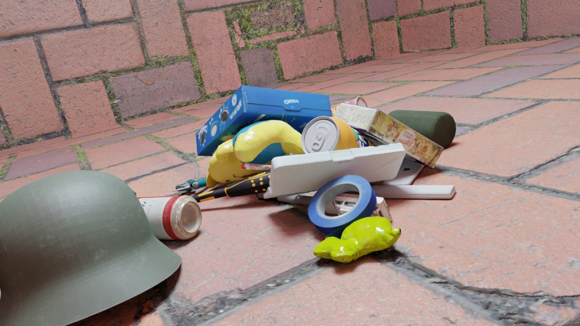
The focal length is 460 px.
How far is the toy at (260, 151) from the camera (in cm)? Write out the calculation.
Edges: (206, 177), (301, 136)
Real span ≈ 19.6 cm
Apparent span = √((301 − 206)² + (177 − 136)²) = 103 px
Depth = focal length × real span ÷ apparent span = 460 × 19.6 ÷ 103 = 87.5 cm
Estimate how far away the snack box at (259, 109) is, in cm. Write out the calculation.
Edges: (195, 133), (329, 98)
Real span ≈ 28.1 cm
Apparent span = √((329 − 195)² + (133 − 98)²) = 138 px
Depth = focal length × real span ÷ apparent span = 460 × 28.1 ÷ 138 = 93.7 cm
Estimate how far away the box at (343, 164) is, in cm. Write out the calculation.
Edges: (269, 178), (404, 157)
Real span ≈ 20.4 cm
Apparent span = √((404 − 269)² + (178 − 157)²) = 137 px
Depth = focal length × real span ÷ apparent span = 460 × 20.4 ÷ 137 = 68.5 cm
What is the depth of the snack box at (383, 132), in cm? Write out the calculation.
Edges: (339, 105), (439, 156)
Real span ≈ 19.5 cm
Apparent span = √((439 − 339)² + (156 − 105)²) = 112 px
Depth = focal length × real span ÷ apparent span = 460 × 19.5 ÷ 112 = 80.1 cm
